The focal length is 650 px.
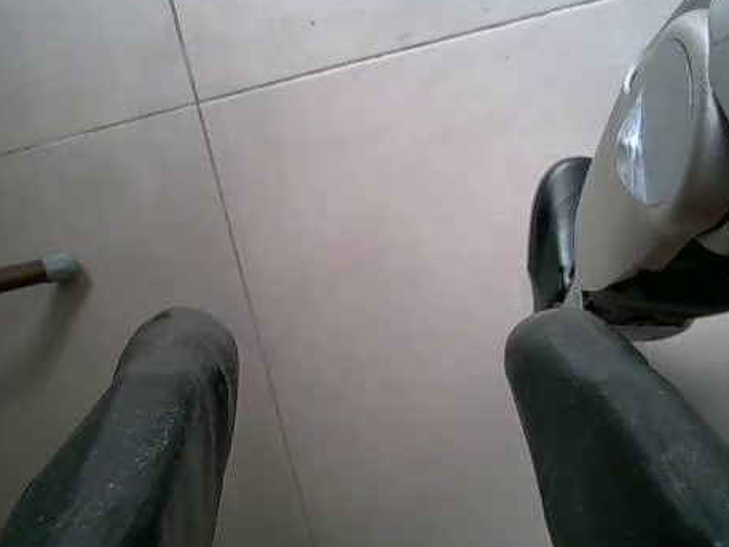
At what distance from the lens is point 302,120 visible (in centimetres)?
57.1

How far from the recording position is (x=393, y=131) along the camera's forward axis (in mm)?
568

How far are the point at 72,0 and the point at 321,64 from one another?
22.3cm

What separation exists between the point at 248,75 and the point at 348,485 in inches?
15.37

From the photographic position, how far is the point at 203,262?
596mm

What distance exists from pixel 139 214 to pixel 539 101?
1.195 ft

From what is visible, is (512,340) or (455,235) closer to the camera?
(512,340)

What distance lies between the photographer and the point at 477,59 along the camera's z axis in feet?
1.81

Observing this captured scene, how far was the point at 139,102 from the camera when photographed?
57.5 cm

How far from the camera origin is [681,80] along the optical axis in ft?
0.70

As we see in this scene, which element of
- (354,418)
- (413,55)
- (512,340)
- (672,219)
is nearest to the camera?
(512,340)

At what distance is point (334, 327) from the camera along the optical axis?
0.60 metres

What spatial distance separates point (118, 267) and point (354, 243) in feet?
0.73

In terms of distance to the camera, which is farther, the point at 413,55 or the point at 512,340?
the point at 413,55

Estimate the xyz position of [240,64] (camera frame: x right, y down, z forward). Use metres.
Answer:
(-0.108, -0.179, 0.565)

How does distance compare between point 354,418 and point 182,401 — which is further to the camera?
point 354,418

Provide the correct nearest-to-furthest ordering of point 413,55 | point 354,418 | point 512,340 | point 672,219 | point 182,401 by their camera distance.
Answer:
point 182,401 < point 512,340 < point 672,219 < point 413,55 < point 354,418

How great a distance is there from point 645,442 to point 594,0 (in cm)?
55.5

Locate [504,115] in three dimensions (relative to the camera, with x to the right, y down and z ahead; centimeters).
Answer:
(11.7, -13.1, 55.9)

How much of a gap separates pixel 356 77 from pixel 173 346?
1.684 feet

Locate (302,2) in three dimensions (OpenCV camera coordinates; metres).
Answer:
(-0.053, -0.226, 0.554)

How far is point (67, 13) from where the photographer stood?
1.849ft

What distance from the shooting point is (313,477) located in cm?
62.4
